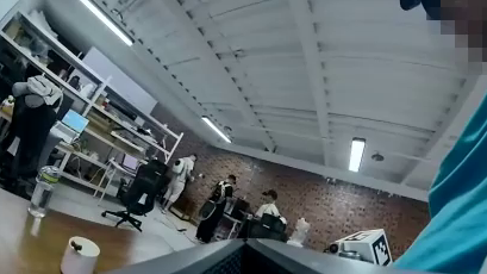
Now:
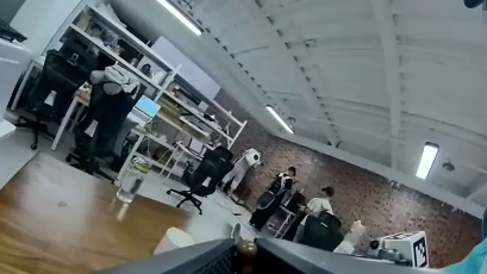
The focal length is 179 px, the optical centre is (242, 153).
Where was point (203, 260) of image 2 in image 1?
on the gripper
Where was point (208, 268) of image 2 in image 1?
on the gripper
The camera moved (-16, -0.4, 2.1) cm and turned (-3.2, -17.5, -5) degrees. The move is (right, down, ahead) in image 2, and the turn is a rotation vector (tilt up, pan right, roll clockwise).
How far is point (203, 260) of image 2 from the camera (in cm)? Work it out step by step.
Match in image 1: it moves with the camera, so can't triangulate
Depth ≈ 7.0 cm
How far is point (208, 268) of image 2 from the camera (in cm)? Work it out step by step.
Match in image 1: it moves with the camera, so can't triangulate
Depth ≈ 7.0 cm
